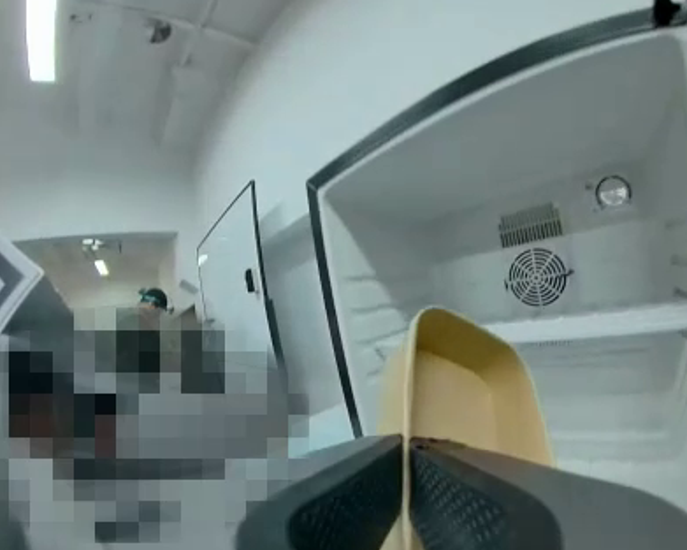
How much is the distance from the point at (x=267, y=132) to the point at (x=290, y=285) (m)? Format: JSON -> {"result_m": 0.908}
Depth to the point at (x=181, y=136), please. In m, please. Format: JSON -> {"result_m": 2.774}
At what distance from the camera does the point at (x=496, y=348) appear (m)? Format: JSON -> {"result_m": 0.153}
